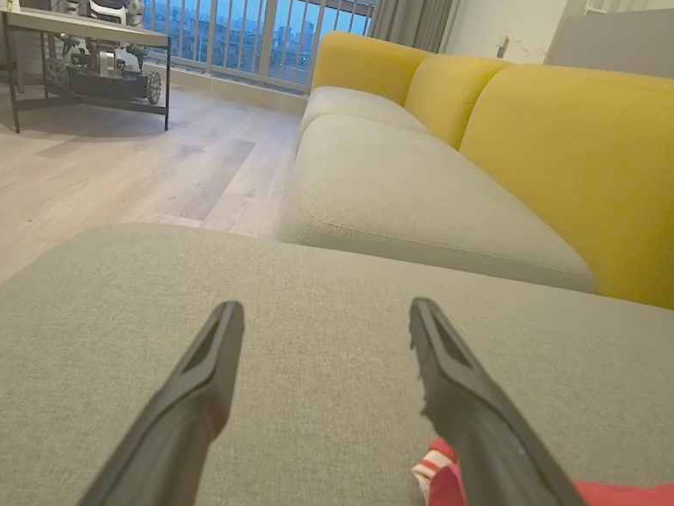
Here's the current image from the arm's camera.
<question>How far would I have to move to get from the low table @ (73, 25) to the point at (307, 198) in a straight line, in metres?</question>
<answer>It comes to 1.586 metres.</answer>
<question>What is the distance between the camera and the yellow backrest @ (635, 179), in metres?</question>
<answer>Roughly 0.778 metres.</answer>
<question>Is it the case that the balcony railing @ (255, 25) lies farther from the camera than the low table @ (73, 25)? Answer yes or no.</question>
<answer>Yes</answer>
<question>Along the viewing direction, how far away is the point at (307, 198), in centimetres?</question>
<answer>Its depth is about 77.4 centimetres.</answer>
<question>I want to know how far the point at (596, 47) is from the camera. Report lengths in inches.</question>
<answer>60.4 inches or so.</answer>
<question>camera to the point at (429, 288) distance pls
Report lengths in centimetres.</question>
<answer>It's roughly 45.3 centimetres from the lens.</answer>
